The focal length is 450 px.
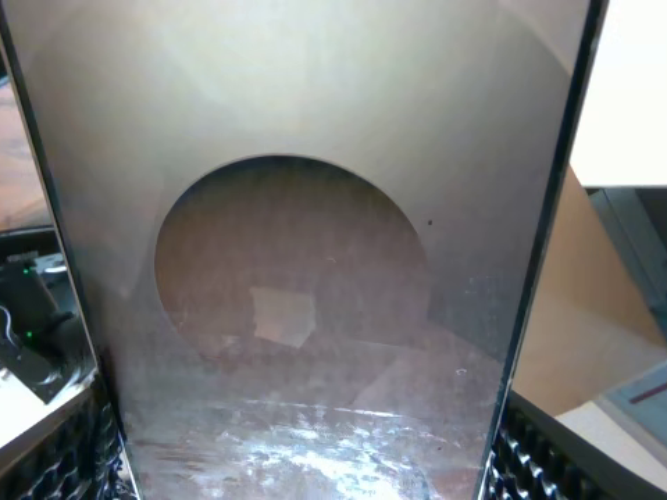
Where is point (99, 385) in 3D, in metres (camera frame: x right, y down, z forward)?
(-0.048, 0.028, 0.089)

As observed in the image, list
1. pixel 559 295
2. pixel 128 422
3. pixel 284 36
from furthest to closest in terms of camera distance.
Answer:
pixel 559 295 → pixel 128 422 → pixel 284 36

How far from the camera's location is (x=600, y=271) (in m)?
0.956

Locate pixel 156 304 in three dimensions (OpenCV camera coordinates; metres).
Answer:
(-0.033, 0.010, 0.083)

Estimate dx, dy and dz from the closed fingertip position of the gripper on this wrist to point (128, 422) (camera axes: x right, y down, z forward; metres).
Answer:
(-0.039, 0.004, 0.000)

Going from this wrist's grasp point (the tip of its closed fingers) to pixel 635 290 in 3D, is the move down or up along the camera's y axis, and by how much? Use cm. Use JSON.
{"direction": "down", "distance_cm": 5.1}

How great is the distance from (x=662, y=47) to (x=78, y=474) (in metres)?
0.731

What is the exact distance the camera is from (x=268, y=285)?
0.079m

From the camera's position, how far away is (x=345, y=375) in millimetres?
86

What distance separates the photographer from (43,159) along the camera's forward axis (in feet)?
0.232

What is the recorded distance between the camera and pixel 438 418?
0.286ft

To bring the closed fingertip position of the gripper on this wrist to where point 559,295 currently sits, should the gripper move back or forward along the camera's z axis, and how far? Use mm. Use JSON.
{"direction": "forward", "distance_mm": 868}

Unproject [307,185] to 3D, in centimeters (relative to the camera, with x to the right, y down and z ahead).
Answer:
(-0.4, -1.0, 7.1)

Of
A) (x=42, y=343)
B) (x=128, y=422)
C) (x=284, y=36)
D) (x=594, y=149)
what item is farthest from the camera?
(x=594, y=149)

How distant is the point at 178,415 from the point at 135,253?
38mm

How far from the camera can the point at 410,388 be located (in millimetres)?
85

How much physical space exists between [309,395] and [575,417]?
7.711ft

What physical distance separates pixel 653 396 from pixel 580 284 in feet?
3.798

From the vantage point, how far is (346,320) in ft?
0.265

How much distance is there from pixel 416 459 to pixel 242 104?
0.076 meters

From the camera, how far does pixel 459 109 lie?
64 millimetres

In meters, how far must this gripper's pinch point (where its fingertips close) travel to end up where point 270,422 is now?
0.008

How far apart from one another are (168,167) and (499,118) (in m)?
0.050

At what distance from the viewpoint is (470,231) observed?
0.072m

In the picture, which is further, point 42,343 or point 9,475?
point 42,343

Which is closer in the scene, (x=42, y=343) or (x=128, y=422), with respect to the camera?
(x=128, y=422)

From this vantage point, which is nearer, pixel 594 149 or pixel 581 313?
pixel 594 149
